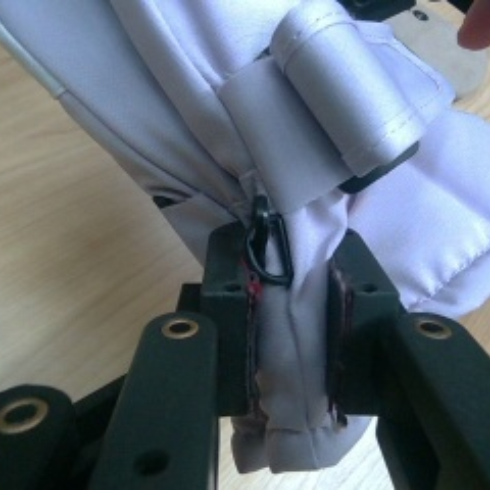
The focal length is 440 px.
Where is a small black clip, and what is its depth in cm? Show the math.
Position in the image: (266, 229)
Edges: (259, 196), (272, 283)
Size in the image = sqrt((272 - 259)^2 + (283 - 196)^2) = 88 px
Physical size: about 1.8 cm
Depth = focal length * physical size / size in the image = 440 * 1.8 / 88 = 9.0 cm
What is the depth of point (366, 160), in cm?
8.1
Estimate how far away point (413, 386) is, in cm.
6.4
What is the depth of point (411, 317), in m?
0.075
